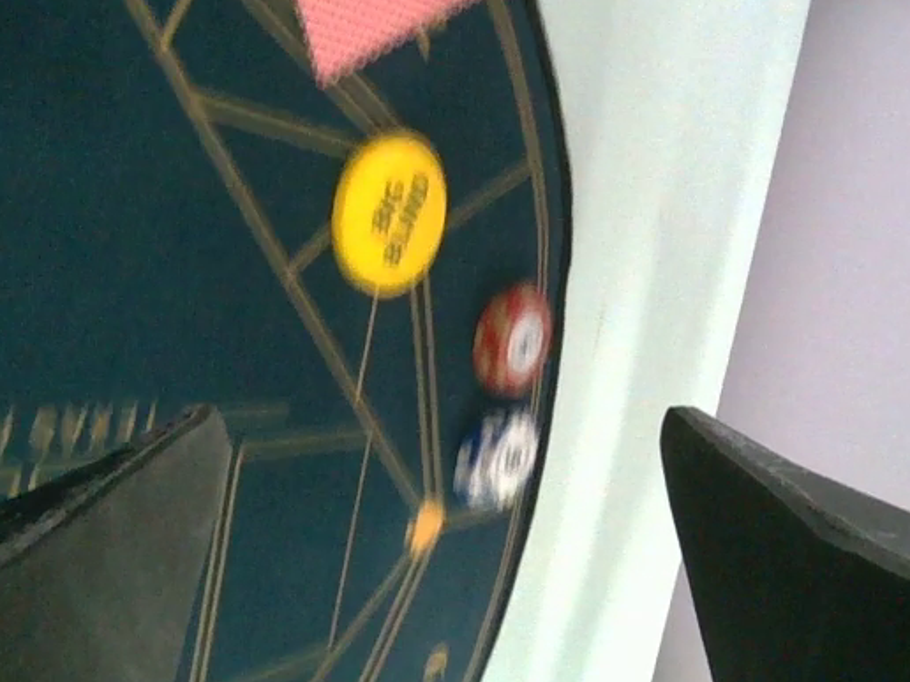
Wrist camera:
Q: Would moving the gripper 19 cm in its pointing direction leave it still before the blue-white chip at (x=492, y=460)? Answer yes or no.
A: no
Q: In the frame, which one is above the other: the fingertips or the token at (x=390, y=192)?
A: the token at (x=390, y=192)
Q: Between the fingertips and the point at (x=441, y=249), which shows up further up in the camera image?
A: the point at (x=441, y=249)
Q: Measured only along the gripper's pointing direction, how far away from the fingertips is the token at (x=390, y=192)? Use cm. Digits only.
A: 11.6
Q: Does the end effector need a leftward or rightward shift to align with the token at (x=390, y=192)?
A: left
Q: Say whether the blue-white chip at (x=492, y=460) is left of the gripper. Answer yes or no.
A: no
